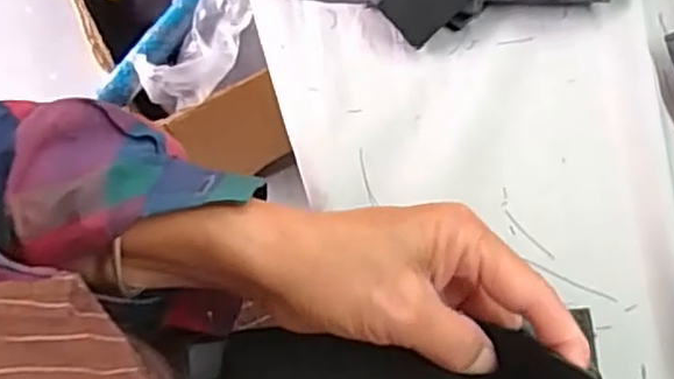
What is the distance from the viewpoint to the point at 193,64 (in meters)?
0.96

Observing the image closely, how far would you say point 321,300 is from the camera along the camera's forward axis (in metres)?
0.28

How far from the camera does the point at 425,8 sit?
0.44 metres

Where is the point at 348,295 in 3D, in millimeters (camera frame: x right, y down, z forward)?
(5, 38, 274)

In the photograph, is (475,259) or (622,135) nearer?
(475,259)

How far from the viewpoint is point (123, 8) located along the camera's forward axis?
119.8 cm

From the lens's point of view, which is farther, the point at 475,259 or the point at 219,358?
the point at 219,358

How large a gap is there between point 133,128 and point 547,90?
23.5cm

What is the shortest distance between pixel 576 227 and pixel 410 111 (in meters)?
0.12

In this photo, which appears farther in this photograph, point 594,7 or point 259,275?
point 594,7

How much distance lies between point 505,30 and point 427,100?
6.8 centimetres

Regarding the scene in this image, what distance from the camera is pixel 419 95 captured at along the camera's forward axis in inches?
17.02

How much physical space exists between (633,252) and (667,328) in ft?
0.14

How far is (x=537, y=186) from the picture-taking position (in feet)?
1.34

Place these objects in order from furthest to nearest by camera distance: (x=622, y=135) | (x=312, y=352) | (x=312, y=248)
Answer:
(x=622, y=135)
(x=312, y=352)
(x=312, y=248)

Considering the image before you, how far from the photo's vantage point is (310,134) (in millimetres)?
444

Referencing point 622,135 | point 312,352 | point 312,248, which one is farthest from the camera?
point 622,135

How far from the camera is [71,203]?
30.0 centimetres

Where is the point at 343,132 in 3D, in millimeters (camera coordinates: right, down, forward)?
(5, -34, 437)

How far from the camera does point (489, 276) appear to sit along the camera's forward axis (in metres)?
0.29

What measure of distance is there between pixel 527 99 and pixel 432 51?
0.07 meters

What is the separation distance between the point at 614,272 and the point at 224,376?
0.20m

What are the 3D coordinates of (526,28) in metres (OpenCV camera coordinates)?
(0.118, -0.099, 0.440)
